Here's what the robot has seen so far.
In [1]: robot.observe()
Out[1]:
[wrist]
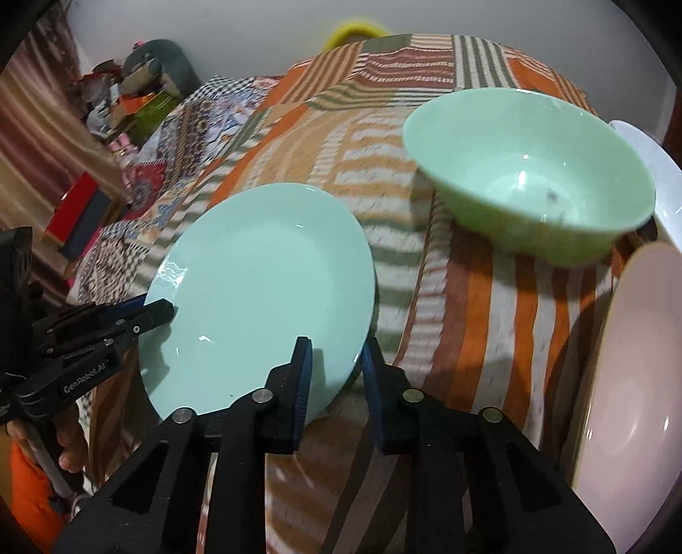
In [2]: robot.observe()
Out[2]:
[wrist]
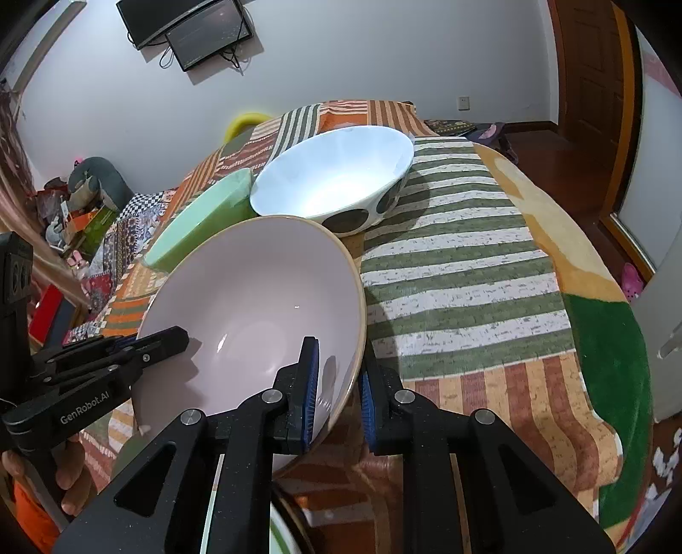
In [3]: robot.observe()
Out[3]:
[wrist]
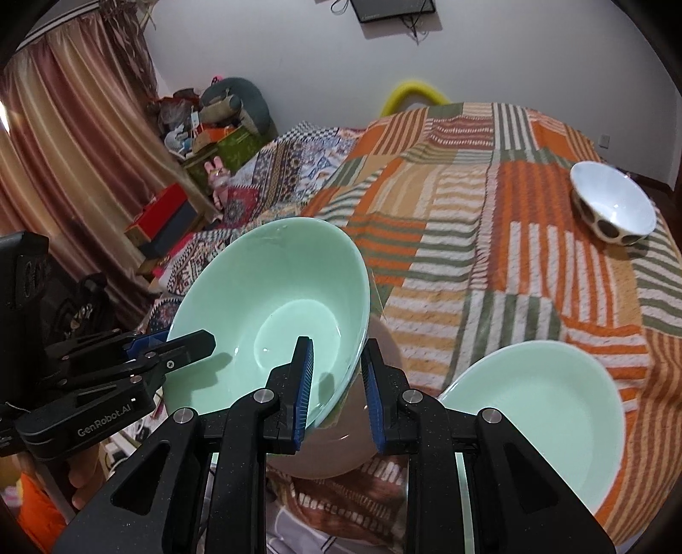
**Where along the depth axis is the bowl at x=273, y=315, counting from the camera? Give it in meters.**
The range from the camera to the bowl at x=273, y=315 is 0.177 metres.

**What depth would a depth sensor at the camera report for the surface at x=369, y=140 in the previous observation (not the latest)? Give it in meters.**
The photo places the surface at x=369, y=140 in the previous observation (not the latest) at a depth of 0.227 metres.

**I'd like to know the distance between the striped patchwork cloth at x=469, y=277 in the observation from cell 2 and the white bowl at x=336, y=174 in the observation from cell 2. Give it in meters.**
The striped patchwork cloth at x=469, y=277 in the observation from cell 2 and the white bowl at x=336, y=174 in the observation from cell 2 are 0.170 metres apart.

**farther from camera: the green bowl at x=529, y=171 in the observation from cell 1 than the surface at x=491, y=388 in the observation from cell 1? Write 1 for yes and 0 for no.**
1

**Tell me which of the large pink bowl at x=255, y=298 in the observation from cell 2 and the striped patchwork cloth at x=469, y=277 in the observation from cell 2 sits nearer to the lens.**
When the large pink bowl at x=255, y=298 in the observation from cell 2 and the striped patchwork cloth at x=469, y=277 in the observation from cell 2 are compared by distance to the camera, the closer is the striped patchwork cloth.

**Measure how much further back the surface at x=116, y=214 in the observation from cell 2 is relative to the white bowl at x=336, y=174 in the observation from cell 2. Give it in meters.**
The depth offset of the surface at x=116, y=214 in the observation from cell 2 relative to the white bowl at x=336, y=174 in the observation from cell 2 is 0.934 metres.

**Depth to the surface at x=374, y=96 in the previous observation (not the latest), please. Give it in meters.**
The depth of the surface at x=374, y=96 in the previous observation (not the latest) is 1.156 metres.

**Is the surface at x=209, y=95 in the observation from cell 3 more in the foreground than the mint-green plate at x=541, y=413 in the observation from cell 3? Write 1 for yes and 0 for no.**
0

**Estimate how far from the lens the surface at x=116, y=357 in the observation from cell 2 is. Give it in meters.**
Measured from the camera, the surface at x=116, y=357 in the observation from cell 2 is 0.110 metres away.

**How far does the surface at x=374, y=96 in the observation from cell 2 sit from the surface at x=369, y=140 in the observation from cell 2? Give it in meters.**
The direct distance between the surface at x=369, y=140 in the observation from cell 2 and the surface at x=374, y=96 in the observation from cell 2 works out to 1.291 metres.

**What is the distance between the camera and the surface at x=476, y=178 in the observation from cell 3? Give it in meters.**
From the lens, the surface at x=476, y=178 in the observation from cell 3 is about 0.329 metres away.

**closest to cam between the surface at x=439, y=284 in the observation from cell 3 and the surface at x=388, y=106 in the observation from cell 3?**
For the surface at x=439, y=284 in the observation from cell 3 versus the surface at x=388, y=106 in the observation from cell 3, closer to the camera is the surface at x=439, y=284 in the observation from cell 3.

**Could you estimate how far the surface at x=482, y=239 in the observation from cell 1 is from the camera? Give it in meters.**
The distance between the lens and the surface at x=482, y=239 in the observation from cell 1 is 0.116 metres.

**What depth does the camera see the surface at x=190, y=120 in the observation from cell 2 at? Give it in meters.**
The surface at x=190, y=120 in the observation from cell 2 appears at a camera distance of 1.096 metres.

